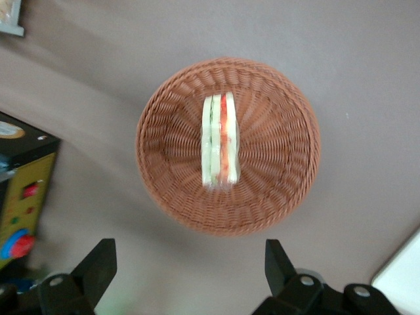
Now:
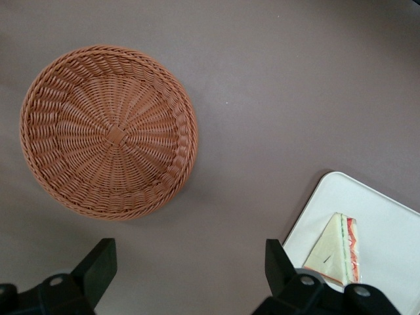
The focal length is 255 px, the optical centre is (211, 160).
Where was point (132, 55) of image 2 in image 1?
[256, 69]
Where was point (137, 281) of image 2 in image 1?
[232, 283]
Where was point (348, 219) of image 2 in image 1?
out of view
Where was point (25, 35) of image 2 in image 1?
[135, 43]
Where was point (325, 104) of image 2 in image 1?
out of view
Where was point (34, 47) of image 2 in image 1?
[144, 56]
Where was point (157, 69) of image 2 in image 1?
[283, 84]
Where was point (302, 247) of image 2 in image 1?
[411, 267]
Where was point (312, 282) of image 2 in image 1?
on the gripper
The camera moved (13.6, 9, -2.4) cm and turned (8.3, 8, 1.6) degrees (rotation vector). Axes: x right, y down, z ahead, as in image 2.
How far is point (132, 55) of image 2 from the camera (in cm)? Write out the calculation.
Match in image 1: (256, 69)
Lens distortion: small
Corrected for the turn = (256, 69) rotated by (-8.3, -8, -1.6) degrees = (217, 109)
Disparity in x = 217 - 132 = 85 px
Pixels from centre = 217 - 211 = 6 px
Depth = (focal length * move right - pixels from centre * move ahead) / disparity = (255 * 13.6 - 6 * (-2.4)) / 85 = (3468 - (-14.4)) / 85 = 3482.4 / 85 = 41.0 cm
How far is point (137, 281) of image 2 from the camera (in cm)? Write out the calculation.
Match in image 1: (232, 283)
Lens distortion: small
Corrected for the turn = (232, 283) rotated by (-8.3, -8, -1.6) degrees = (201, 332)
Disparity in x = 201 - 137 = 64 px
Pixels from centre = 201 - 211 = -10 px
Depth = (focal length * move right - pixels from centre * move ahead) / disparity = (255 * 13.6 - (-10) * (-2.4)) / 64 = (3468 - 24) / 64 = 3444 / 64 = 53.8 cm
